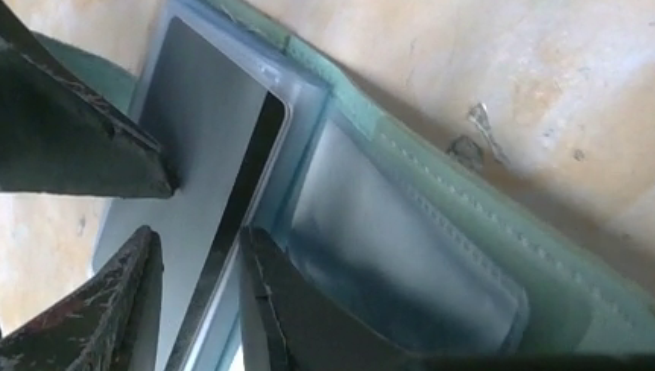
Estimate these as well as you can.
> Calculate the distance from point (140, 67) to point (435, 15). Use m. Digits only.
0.119
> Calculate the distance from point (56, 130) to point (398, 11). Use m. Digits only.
0.096
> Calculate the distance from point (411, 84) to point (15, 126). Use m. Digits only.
0.112
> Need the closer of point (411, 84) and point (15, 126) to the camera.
point (411, 84)
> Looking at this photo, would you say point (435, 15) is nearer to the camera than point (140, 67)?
Yes.
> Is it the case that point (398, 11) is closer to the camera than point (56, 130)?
Yes.
